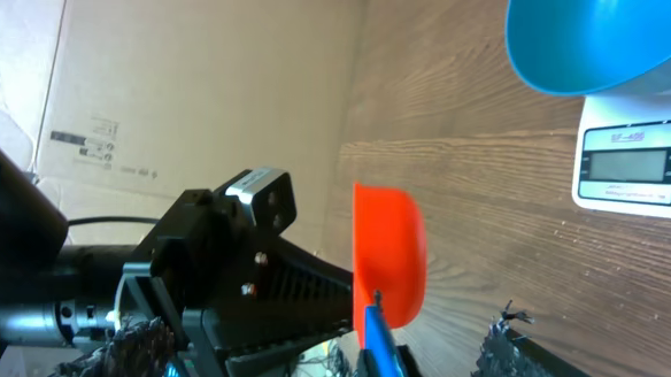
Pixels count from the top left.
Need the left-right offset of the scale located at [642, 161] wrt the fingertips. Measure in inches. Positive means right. 8.5
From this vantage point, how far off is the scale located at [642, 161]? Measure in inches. 10.0
